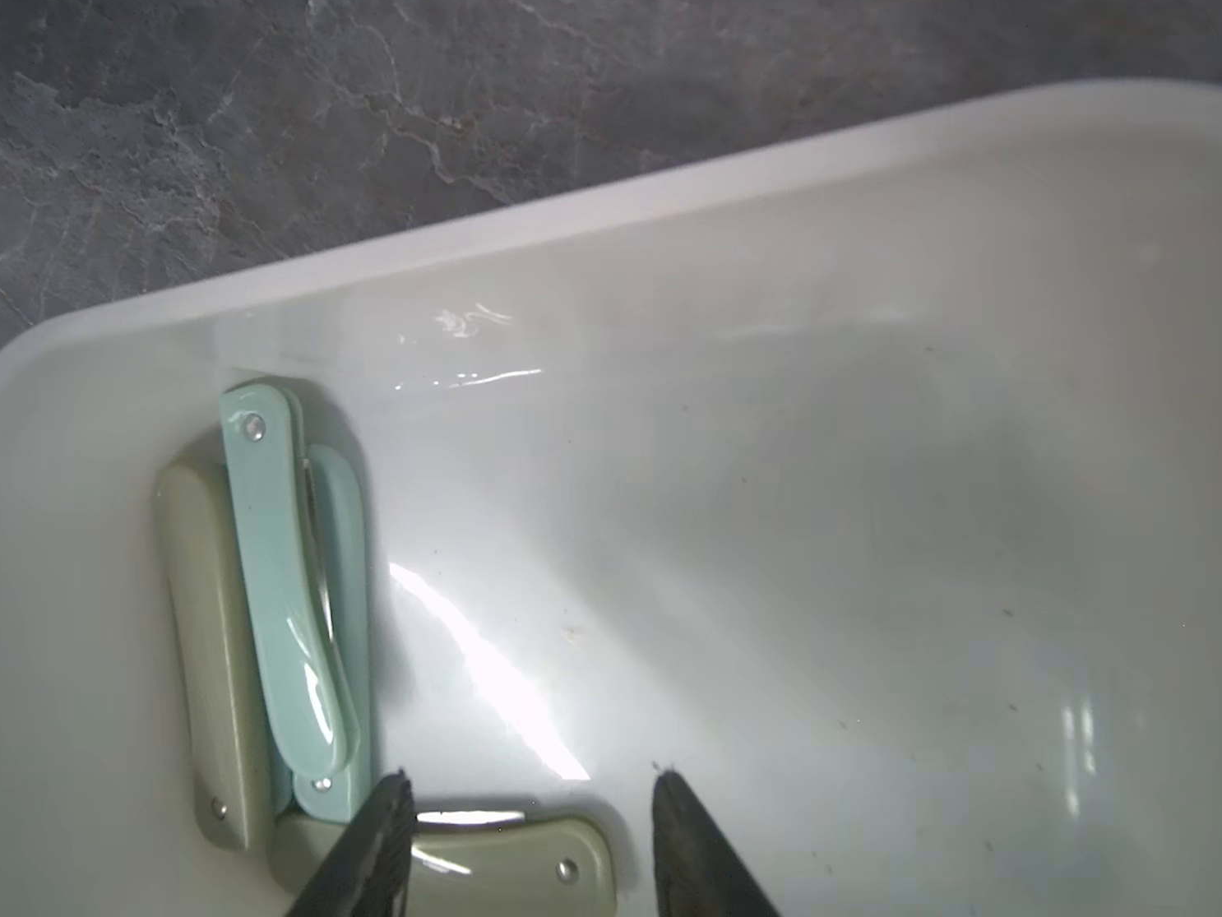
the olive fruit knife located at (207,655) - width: 2.1 cm
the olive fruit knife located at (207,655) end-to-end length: 10.0 cm
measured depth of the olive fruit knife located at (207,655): 14.8 cm
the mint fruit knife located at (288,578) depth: 14.2 cm
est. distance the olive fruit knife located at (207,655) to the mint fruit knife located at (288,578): 3.2 cm
